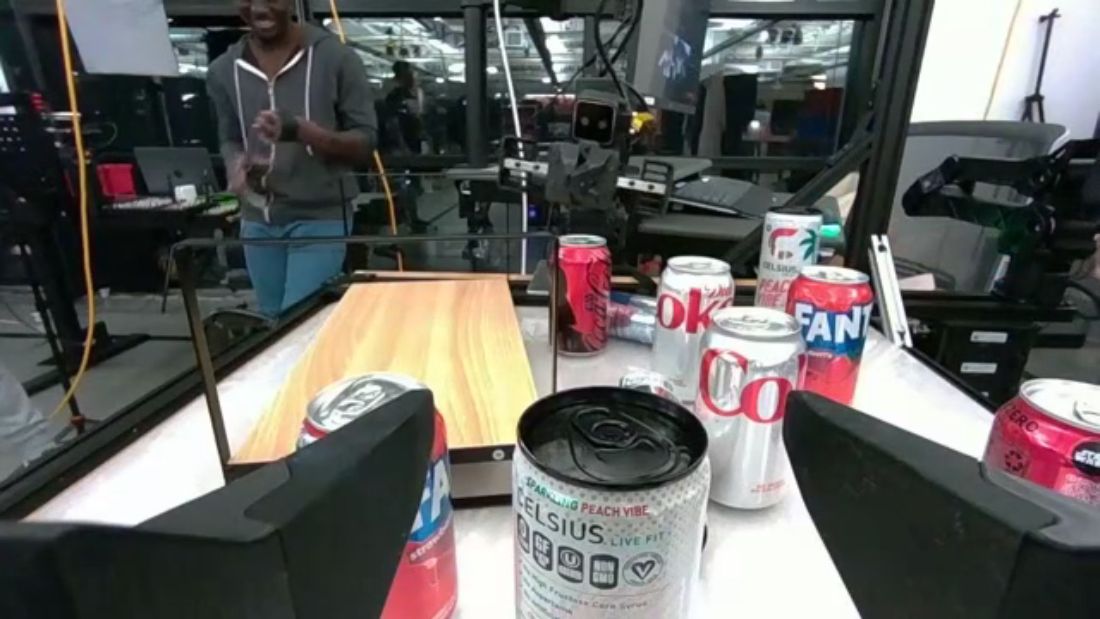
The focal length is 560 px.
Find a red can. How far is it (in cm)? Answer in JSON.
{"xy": [831, 301], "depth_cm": 43.5}
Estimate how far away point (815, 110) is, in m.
3.35
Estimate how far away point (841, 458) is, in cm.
8.7
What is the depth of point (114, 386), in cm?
236.0
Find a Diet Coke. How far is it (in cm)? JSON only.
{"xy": [750, 367], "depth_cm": 32.1}
